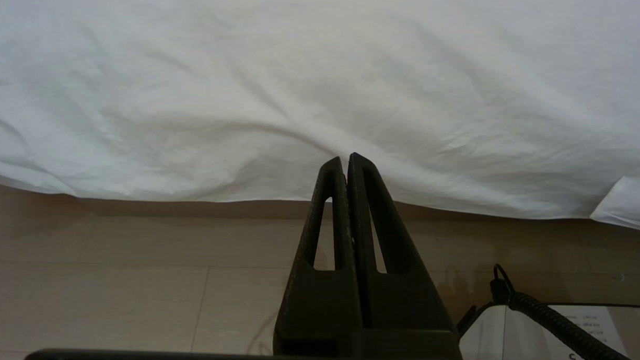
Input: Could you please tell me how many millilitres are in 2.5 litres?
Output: 2,500 millilitres
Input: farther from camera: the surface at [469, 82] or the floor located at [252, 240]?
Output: The floor located at [252, 240].
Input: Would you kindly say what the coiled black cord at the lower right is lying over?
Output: A flat item with white, paper-like areas
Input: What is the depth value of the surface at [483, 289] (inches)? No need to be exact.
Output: 30 in.
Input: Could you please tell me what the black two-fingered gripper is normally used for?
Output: It is normally used for grasping and holding objects so they can be picked up or moved.
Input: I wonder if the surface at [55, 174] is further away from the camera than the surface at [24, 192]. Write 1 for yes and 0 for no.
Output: 0
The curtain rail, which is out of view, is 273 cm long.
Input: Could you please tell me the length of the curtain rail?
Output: The curtain rail is 273 cm long.
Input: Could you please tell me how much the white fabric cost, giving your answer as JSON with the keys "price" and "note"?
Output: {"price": null, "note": "I'm afraid the price can't be told from the photo."}
